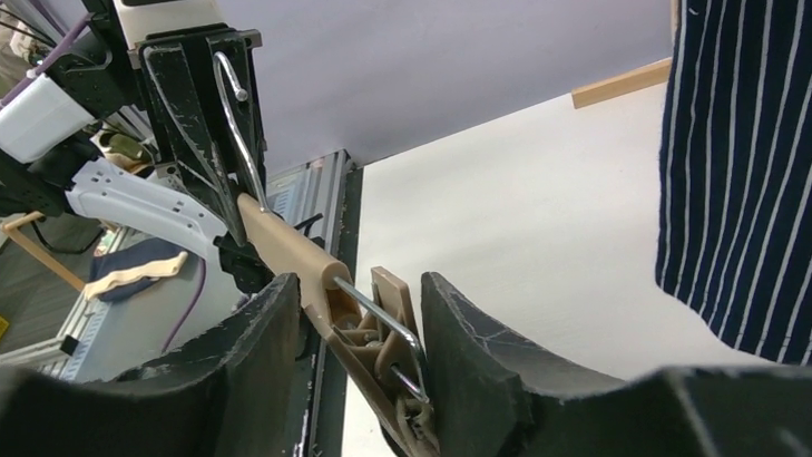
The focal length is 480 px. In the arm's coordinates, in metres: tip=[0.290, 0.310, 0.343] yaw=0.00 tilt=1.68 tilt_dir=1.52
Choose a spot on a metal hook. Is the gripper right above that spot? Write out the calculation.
Metal hook: pixel (219, 60)
Where the gripper would land: (358, 281)
Offset right in the picture ≈ -0.081 m
Offset up in the picture ≈ 0.177 m
Picture right, in the arm's axes = (cos(yaw), sin(yaw)) = (cos(0.00), sin(0.00)) = (1.000, 0.000)
Picture up, in the arm's axes = (-sin(yaw), cos(yaw)) = (0.000, 1.000)
Move = offset right · picture right + offset up · picture up = -0.081 · (1.000, 0.000) + 0.177 · (0.000, 1.000) = (-0.081, 0.177) m
Goal = tip + move = (0.290, 0.310) + (-0.081, 0.177) = (0.209, 0.487) m
Distance to move = √((-0.081)² + 0.177²) = 0.195 m
Lined up (within 0.02 m)? 0.195 ≥ 0.02, so no
